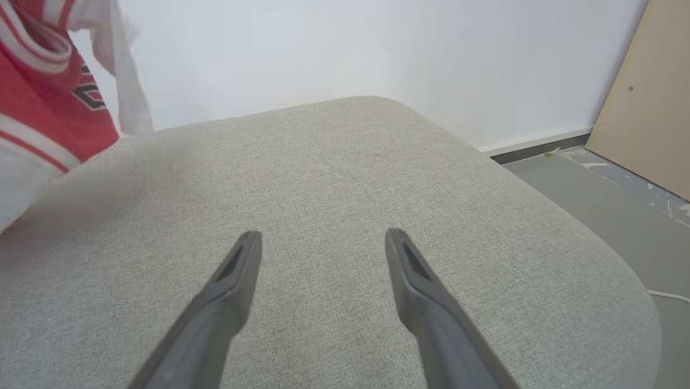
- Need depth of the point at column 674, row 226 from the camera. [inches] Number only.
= 30
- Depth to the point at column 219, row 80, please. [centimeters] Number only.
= 61
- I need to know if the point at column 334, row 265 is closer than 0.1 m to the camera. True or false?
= False
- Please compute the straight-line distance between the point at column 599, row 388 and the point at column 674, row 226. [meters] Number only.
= 0.87
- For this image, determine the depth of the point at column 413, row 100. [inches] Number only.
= 30
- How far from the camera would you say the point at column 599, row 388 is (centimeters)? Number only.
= 18
